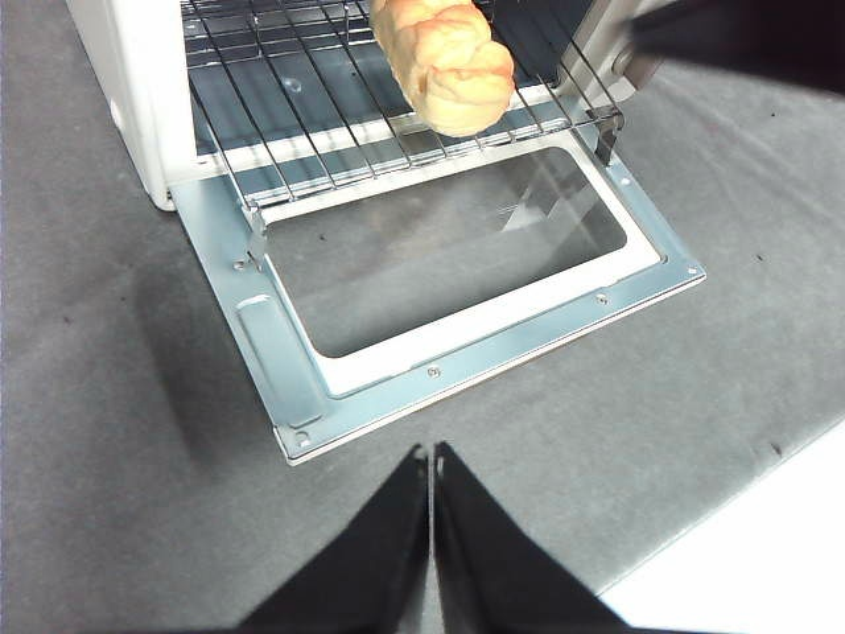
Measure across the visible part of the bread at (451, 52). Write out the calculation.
Real span ≈ 5.5 cm
Opposite edges: (397, 81), (491, 31)
Apparent span = √((491 − 397)² + (81 − 31)²) = 106 px
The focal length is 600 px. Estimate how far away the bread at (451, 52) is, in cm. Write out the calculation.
Distance = focal length × real span ÷ apparent span = 600 × 5.5 ÷ 106 = 31.1 cm
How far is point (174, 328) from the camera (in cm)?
32.7
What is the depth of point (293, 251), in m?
0.37
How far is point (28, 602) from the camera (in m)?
0.26
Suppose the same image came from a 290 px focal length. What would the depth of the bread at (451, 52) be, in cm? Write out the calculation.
Distance = focal length × real span ÷ apparent span = 290 × 5.5 ÷ 106 = 15.0 cm
